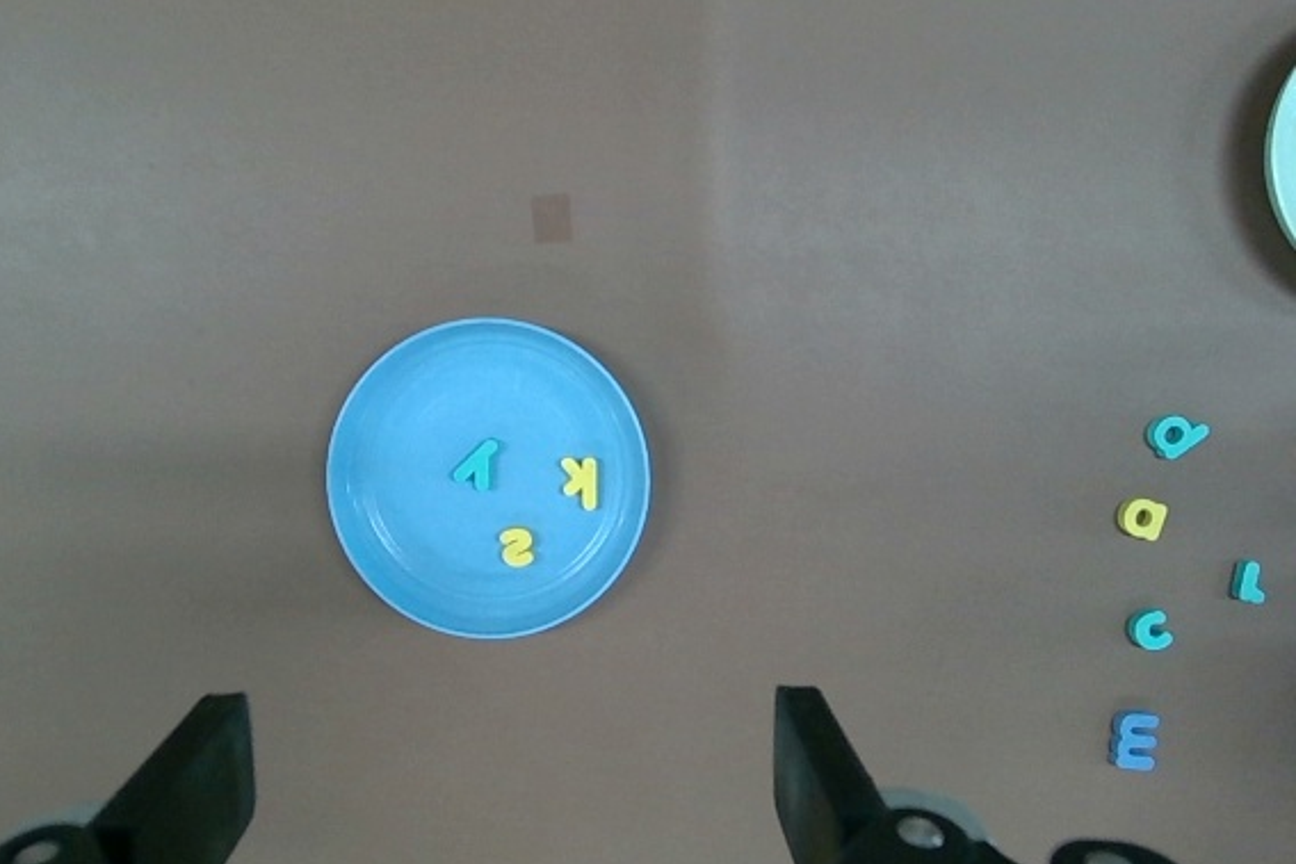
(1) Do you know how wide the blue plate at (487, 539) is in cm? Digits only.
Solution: 19.9
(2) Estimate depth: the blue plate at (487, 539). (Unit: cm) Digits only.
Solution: 56.3
